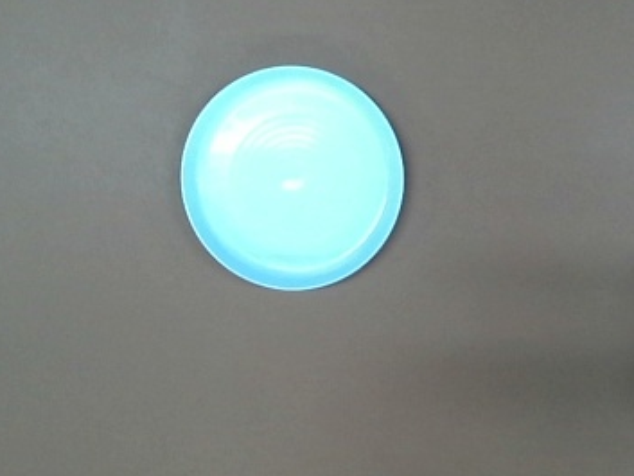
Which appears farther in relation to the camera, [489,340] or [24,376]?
[24,376]

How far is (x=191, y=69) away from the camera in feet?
1.986

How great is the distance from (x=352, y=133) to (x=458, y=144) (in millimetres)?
91

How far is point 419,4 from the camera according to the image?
1.914ft

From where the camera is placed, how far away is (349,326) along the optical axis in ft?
1.996

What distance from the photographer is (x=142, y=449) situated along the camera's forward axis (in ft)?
2.079

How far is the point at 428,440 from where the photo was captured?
0.609m

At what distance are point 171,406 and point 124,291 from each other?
0.360 feet

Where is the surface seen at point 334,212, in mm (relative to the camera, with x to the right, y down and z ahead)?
(17, -21, 598)

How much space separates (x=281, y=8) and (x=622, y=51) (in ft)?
0.948

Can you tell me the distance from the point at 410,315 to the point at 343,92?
198 mm

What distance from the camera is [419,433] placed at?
60.9 centimetres

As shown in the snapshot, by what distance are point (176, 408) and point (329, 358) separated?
0.472ft

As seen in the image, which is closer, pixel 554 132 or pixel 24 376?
pixel 554 132

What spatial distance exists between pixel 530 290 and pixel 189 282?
297 mm

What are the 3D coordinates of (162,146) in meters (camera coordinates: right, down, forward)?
(-0.129, -0.077, 0.612)

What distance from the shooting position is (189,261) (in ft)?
2.025

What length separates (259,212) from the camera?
1.979 feet

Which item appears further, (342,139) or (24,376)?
(24,376)

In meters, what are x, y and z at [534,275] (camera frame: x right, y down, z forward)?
(0.190, 0.033, 0.590)

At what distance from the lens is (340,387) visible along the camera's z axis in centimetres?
61.3
